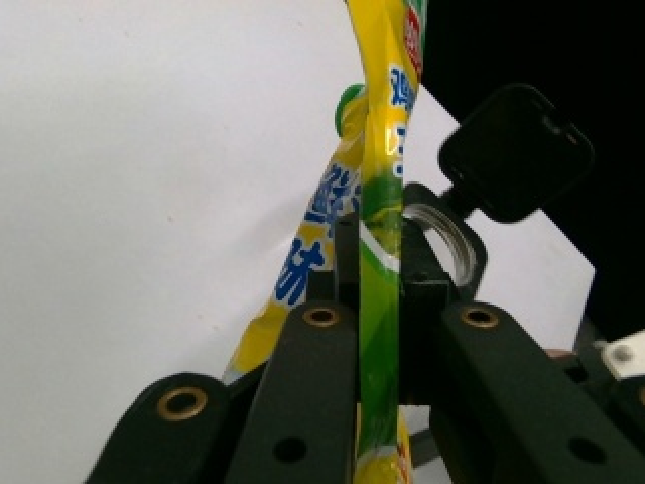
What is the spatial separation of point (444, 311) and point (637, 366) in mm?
125

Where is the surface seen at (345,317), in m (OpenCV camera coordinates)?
(0.004, 0.013, 0.076)

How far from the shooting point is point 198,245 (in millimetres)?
277

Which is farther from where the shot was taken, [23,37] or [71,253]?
[23,37]

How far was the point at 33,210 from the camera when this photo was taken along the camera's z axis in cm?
23.7

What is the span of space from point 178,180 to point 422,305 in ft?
0.81

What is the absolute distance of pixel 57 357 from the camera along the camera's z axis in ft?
0.69

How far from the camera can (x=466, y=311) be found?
0.250 feet

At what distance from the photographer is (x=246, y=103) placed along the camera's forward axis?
360mm

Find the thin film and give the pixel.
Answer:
(377, 303)

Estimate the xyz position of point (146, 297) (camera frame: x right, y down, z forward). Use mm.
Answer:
(-98, 31, 245)

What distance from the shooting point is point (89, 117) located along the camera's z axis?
11.11 inches

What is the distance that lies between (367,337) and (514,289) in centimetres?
38.8

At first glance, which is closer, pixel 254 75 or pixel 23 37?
pixel 23 37

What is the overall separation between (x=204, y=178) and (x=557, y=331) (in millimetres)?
356

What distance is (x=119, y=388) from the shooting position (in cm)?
21.8

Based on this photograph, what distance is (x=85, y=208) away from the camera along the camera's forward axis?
25.2 centimetres

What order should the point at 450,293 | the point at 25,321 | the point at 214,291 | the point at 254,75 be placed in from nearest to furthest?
the point at 450,293 < the point at 25,321 < the point at 214,291 < the point at 254,75
